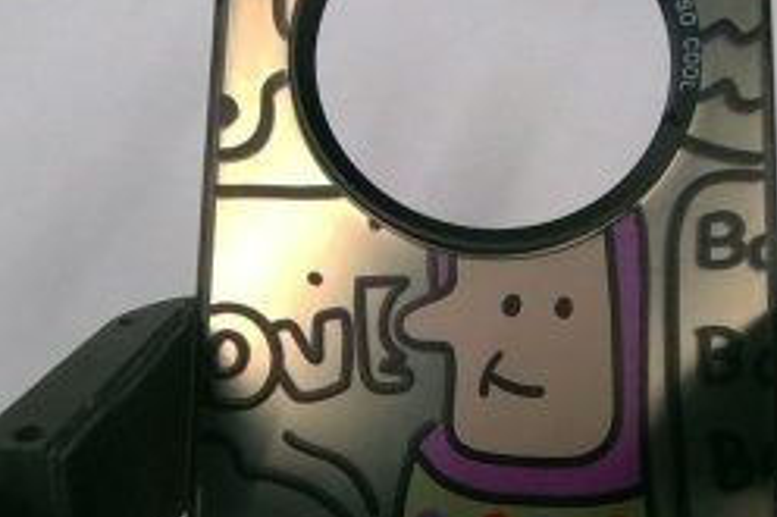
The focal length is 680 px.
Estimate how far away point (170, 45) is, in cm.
22.9
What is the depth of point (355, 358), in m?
0.083
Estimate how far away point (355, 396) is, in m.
0.082
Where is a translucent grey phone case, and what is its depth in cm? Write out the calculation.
Location: (487, 477)
Edge pixels: (202, 291), (772, 291)
Apparent size = 772 − 202 = 570 px
Real size ≈ 7.1 cm
Depth = focal length × real size / apparent size = 680 × 7.1 / 570 = 8.5 cm
